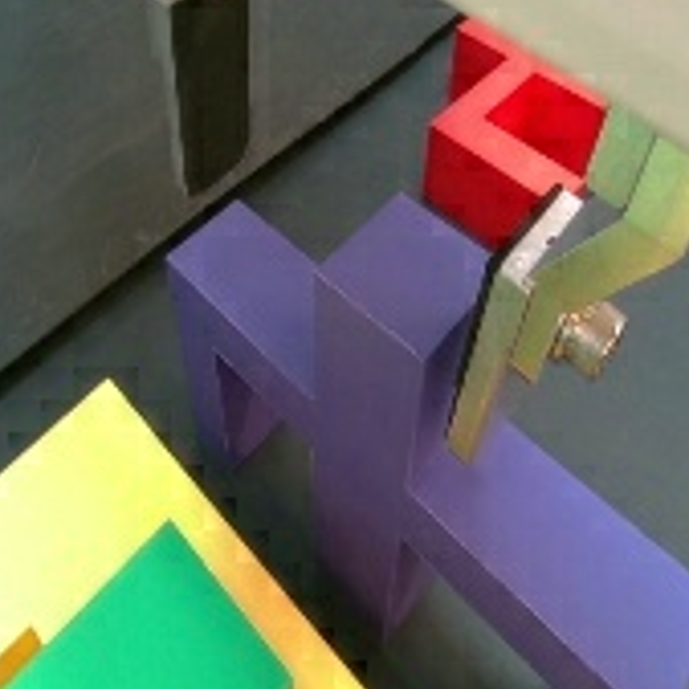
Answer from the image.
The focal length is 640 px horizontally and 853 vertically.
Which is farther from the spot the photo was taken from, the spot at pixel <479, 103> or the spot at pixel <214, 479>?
Looks like the spot at pixel <479, 103>.
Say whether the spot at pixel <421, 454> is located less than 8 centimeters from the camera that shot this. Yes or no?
No
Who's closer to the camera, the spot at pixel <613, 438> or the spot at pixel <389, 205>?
The spot at pixel <389, 205> is closer to the camera.
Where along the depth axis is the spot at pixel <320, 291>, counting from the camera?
Depth: 14.2 centimeters.
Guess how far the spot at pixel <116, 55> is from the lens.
The spot at pixel <116, 55> sits about 27.6 centimeters away.
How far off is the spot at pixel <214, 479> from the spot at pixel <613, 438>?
About 14.9 centimeters, straight-line.
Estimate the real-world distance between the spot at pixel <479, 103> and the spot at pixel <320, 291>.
The distance is about 19.4 centimeters.
